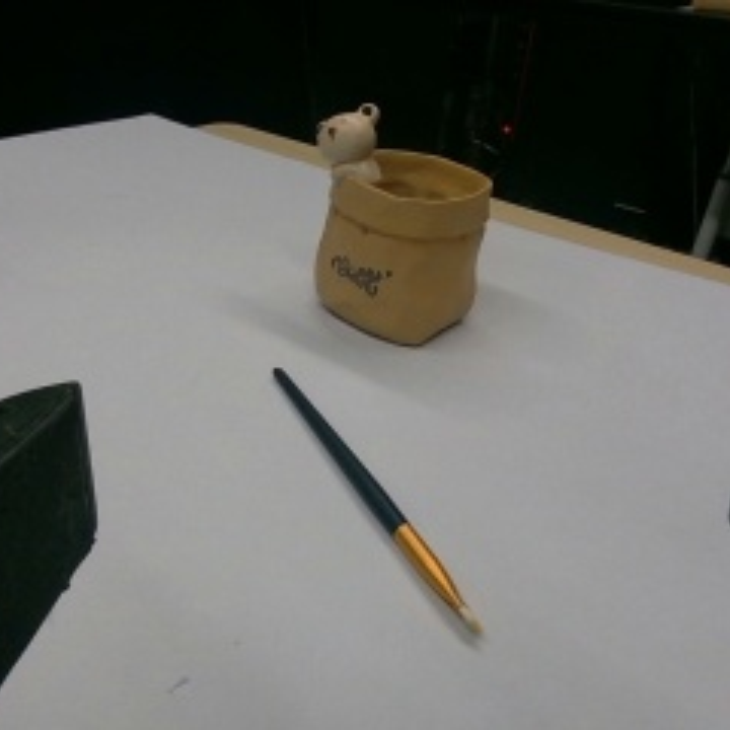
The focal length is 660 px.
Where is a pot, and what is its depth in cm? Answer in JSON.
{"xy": [396, 244], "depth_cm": 30.4}
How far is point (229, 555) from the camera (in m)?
0.220
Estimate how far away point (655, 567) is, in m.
0.224
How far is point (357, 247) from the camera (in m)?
0.318
